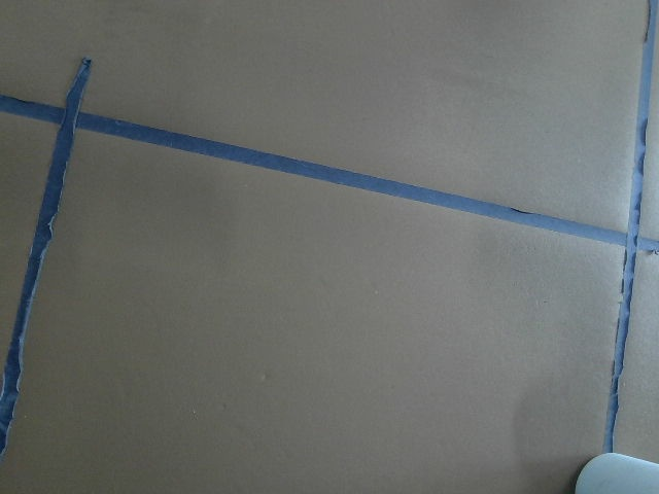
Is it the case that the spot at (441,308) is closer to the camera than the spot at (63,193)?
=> Nope.
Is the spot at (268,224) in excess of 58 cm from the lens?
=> Nope.
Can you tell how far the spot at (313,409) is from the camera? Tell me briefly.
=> 30.8 cm from the camera.
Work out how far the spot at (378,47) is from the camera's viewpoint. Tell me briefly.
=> About 33.0 cm from the camera.
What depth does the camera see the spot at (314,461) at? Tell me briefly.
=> 30.6 cm from the camera.
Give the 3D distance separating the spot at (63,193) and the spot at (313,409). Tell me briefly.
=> approx 20.1 cm
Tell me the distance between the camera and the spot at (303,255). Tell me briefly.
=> Close to 31.1 cm.
